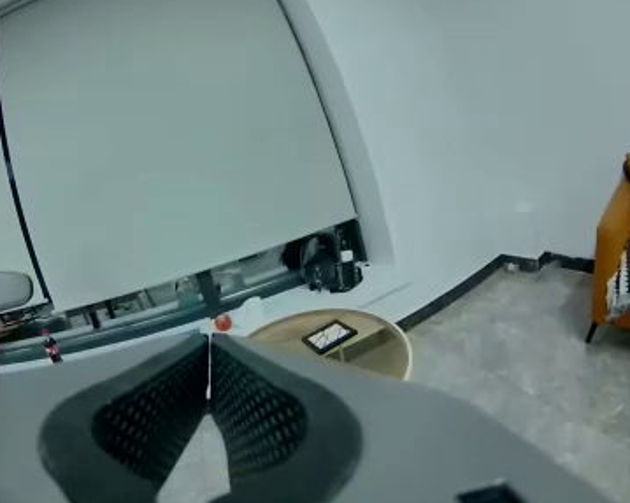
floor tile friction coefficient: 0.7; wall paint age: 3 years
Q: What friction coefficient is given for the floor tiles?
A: The floor tiles' friction coefficient is given as 0.7.
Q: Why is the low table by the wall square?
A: It isn't square; the low table by the wall has a rounded top.
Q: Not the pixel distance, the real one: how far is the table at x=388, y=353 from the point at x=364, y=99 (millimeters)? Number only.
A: 1102
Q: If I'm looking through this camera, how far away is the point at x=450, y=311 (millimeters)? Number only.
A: 1647
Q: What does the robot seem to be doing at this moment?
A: Holding its gripper closed, with nothing clearly grasped.
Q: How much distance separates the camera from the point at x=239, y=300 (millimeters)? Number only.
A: 1437
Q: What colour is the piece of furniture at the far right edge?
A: It is orange.
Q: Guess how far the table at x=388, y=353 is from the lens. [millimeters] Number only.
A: 825
